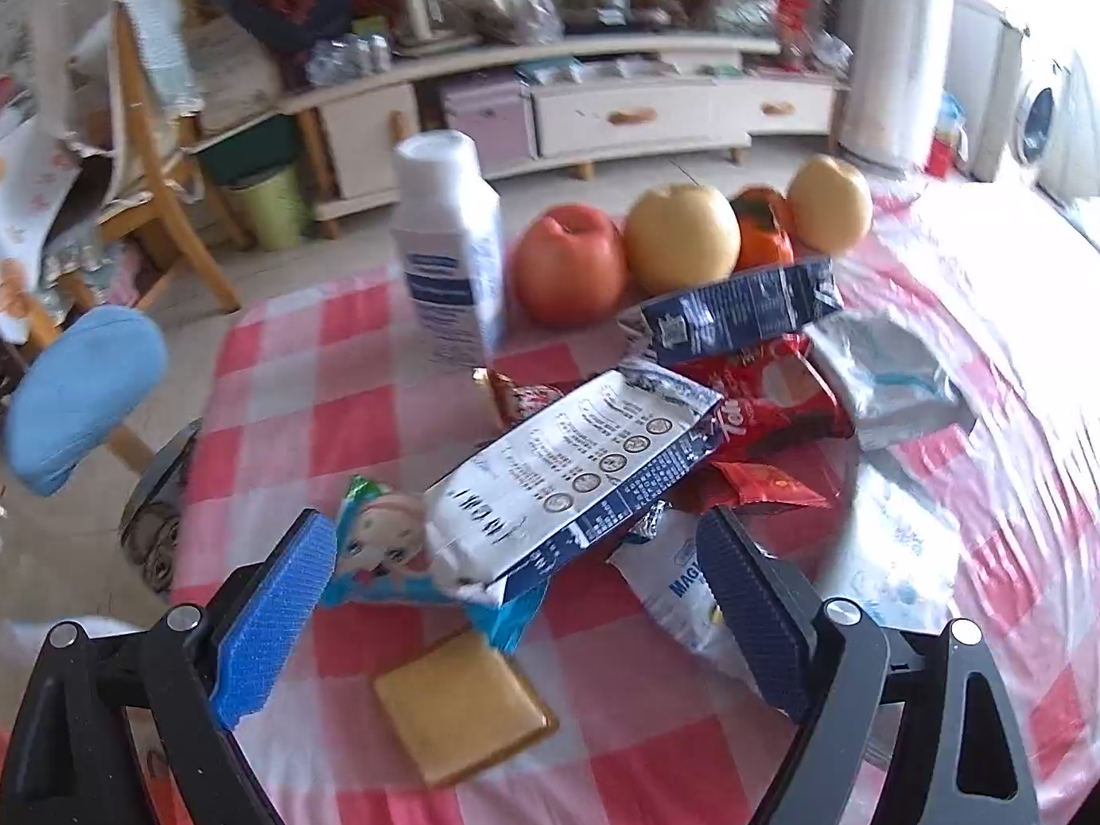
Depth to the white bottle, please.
23.7cm
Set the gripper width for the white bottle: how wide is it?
5.7cm
